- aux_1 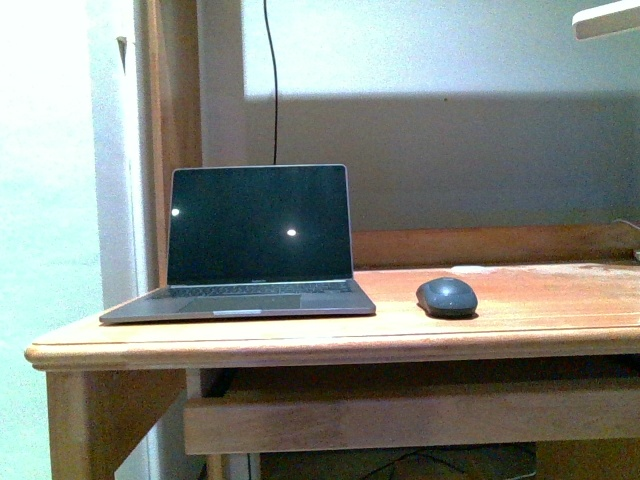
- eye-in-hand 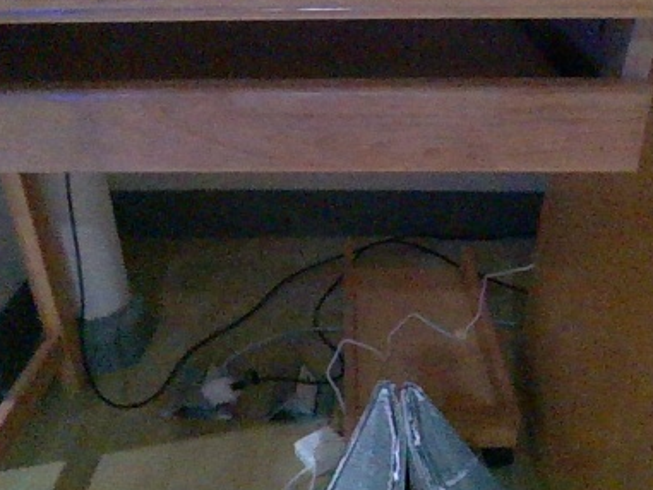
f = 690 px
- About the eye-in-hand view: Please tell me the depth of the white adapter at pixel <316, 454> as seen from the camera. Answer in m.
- 1.09m or so.
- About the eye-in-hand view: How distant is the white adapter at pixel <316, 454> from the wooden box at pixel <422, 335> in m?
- It comes to 0.30m.
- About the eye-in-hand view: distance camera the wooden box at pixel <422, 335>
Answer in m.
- 1.24m, roughly.
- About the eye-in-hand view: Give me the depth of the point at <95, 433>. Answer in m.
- Close to 1.15m.
